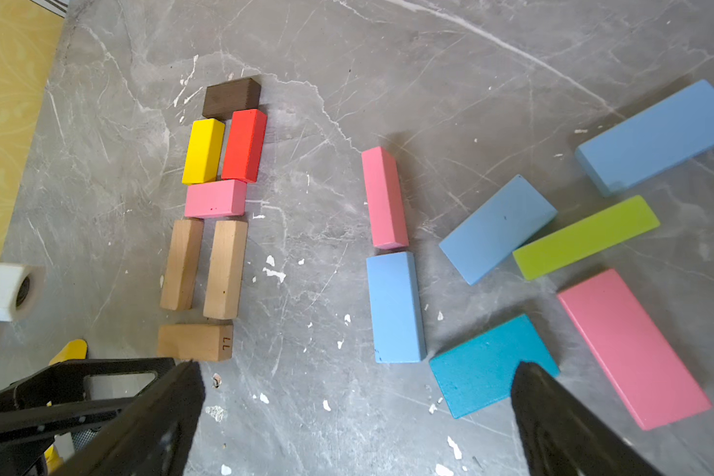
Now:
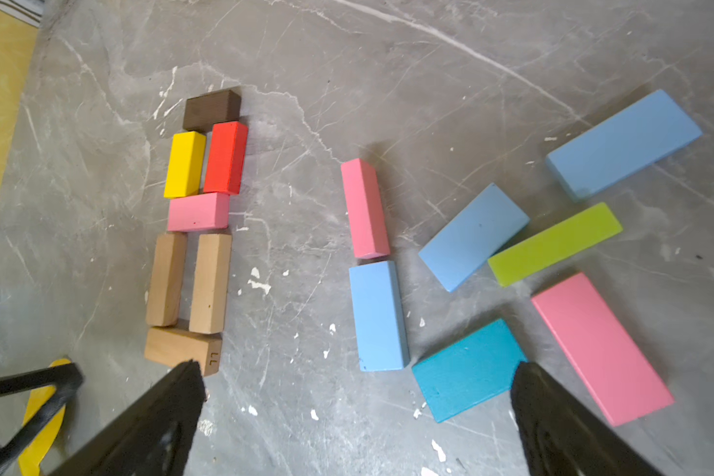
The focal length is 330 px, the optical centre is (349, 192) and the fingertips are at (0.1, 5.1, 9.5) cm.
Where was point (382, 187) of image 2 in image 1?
[402, 177]
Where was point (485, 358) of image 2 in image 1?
[507, 354]
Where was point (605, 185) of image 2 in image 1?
[639, 180]
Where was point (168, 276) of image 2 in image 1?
[184, 262]
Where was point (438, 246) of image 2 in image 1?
[460, 238]
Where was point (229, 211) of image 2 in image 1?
[246, 199]
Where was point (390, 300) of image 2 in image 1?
[408, 292]
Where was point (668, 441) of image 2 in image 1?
[703, 449]
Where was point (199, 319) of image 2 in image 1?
[213, 304]
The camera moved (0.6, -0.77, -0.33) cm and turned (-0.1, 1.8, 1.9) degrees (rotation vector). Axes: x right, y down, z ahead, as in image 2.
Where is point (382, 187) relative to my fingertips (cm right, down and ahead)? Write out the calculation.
Match in image 1: (402, 177)
Lens distortion: small, but non-square pixels can throw off triangulation
Depth ≈ 24.1 cm
Right of the camera = (x - centre x) · depth / focal length = (382 - 349) · 24.1 / 330 = 2.4 cm
Down from the camera = (y - centre y) · depth / focal length = (187 - 192) · 24.1 / 330 = -0.4 cm
Offset = (right, down, depth) - fingertips = (2.4, -0.4, 24.1) - (0.1, 5.1, 9.5) = (2.3, -5.5, 14.6) cm
Between the fingers? no
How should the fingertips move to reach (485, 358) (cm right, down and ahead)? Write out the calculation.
Match in image 1: (507, 354)
Lens distortion: small
Corrected for the turn = (507, 354) rotated by (0.1, -1.8, -1.9) degrees = (499, 346)
Parallax in x = 499 - 485 = 14 px
Pixels from centre = 499 - 349 = 150 px
Depth = (focal length · move right - pixels from centre · move ahead) / parallax = (330 · 0.6 - 150 · (-0.33)) / 14 = (198 - (-49.5)) / 14 = 247.5 / 14 = 17.7 cm
Right of the camera ≈ 7.3 cm
Down from the camera ≈ 8.3 cm
Offset = (right, down, depth) - fingertips = (7.3, 8.3, 17.7) - (0.1, 5.1, 9.5) = (7.2, 3.2, 8.2) cm
Between the fingers? no
